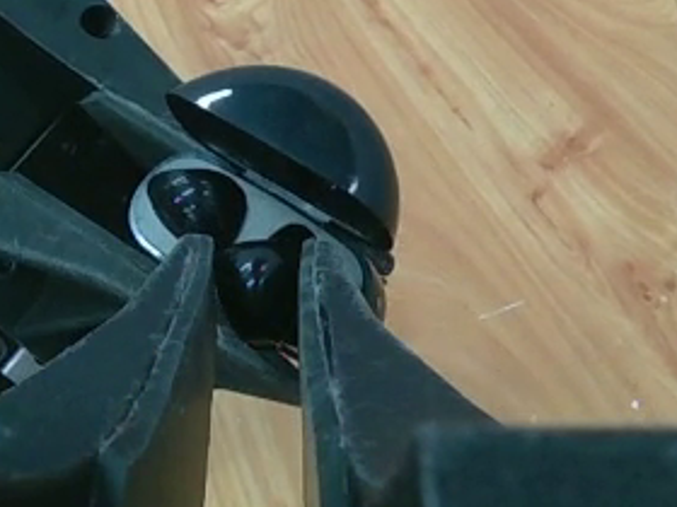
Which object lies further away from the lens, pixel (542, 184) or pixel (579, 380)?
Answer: Pixel (542, 184)
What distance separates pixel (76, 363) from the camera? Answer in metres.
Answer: 0.095 m
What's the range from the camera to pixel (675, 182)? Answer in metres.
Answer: 0.445 m
